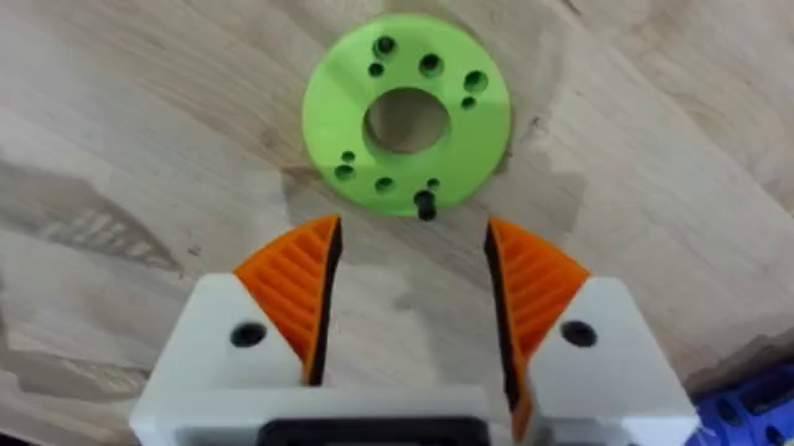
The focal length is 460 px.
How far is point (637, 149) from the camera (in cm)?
21.9
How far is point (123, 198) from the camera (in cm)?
22.6
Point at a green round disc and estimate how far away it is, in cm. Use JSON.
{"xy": [406, 51], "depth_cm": 17.3}
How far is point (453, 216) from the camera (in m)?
0.237
